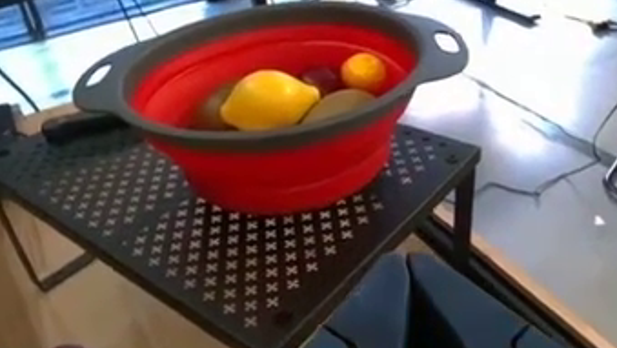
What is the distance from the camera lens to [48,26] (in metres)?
3.661

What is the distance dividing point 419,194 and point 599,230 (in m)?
1.571

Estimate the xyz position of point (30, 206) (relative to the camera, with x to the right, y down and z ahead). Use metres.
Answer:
(-0.191, 0.022, 0.422)

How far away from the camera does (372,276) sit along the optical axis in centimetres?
9.4

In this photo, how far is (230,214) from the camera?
1.255 feet

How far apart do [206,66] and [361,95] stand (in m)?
0.125

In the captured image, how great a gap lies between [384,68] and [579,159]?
1860 mm

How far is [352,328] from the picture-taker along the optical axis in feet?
0.241

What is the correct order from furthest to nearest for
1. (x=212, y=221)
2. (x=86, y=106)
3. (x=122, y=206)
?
(x=122, y=206) > (x=212, y=221) > (x=86, y=106)

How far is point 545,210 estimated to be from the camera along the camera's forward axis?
5.956 feet

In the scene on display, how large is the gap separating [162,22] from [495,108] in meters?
2.157

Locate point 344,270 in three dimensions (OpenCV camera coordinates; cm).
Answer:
(2.1, 5.3, 32.6)

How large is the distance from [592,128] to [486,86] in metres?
0.528

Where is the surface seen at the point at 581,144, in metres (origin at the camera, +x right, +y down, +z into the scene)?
(1.009, -0.108, 2.091)

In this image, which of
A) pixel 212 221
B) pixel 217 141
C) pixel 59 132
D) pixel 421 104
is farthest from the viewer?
pixel 421 104

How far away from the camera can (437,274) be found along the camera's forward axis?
0.093 meters

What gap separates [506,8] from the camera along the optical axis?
322.1 centimetres

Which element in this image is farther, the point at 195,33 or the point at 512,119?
the point at 512,119

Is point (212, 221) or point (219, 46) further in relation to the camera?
point (219, 46)

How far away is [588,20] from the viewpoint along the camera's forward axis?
298.4 cm

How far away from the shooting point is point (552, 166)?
200.0 centimetres

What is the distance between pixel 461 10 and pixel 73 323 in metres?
3.222

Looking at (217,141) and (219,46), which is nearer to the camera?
(217,141)
